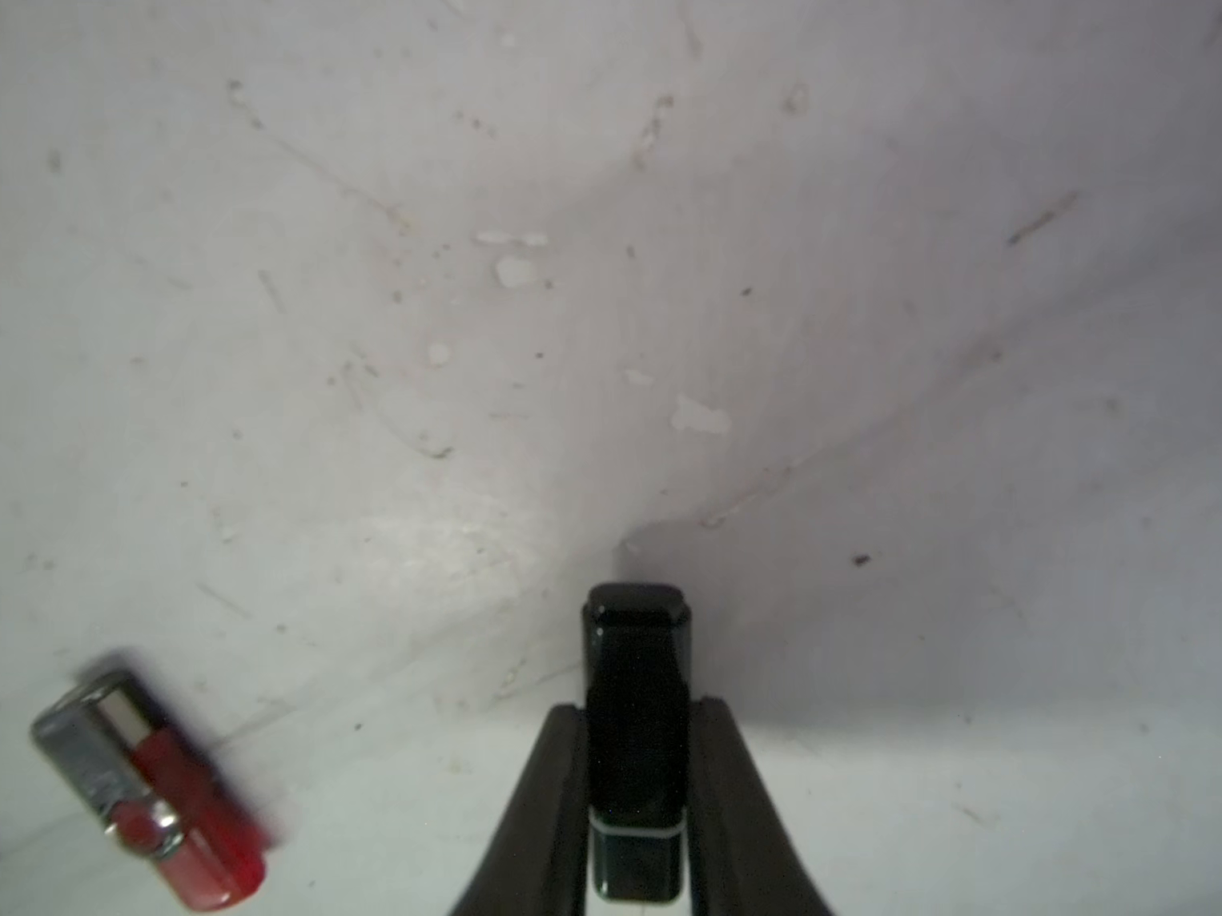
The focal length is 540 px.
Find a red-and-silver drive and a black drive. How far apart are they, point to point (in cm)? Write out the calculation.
Red-and-silver drive: at (146, 779), depth: about 11.0 cm
Black drive: at (636, 671), depth: about 8.3 cm
Gap across the image: about 10.5 cm
Depth gap = 11.0 - 8.3 = 2.7 cm
Total distance = sqrt(gap across the image^2 + depth gap^2) = sqrt(10.5^2 + 2.7^2) = 10.8 cm
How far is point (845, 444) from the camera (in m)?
0.086
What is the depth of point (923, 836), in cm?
10.6
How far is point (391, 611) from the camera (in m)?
0.103
